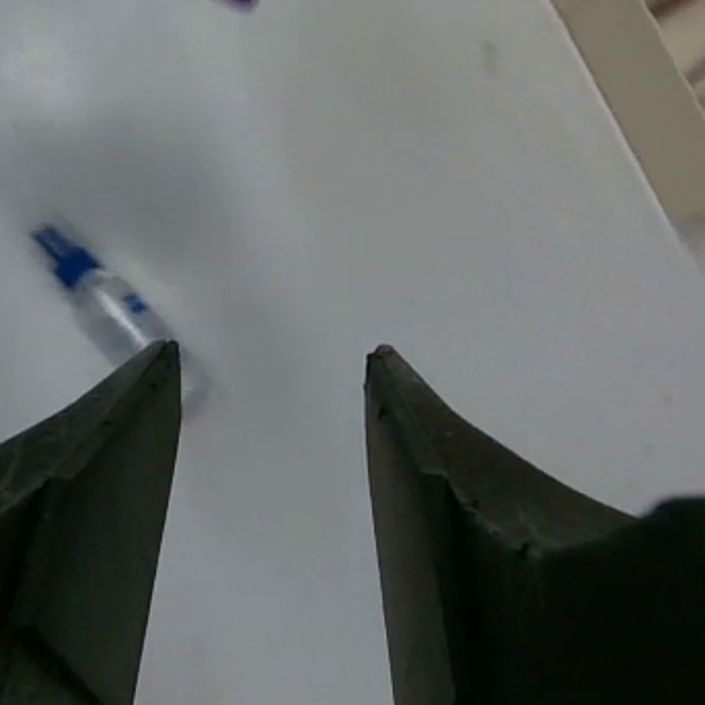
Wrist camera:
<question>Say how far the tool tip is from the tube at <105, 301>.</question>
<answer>31 cm.</answer>
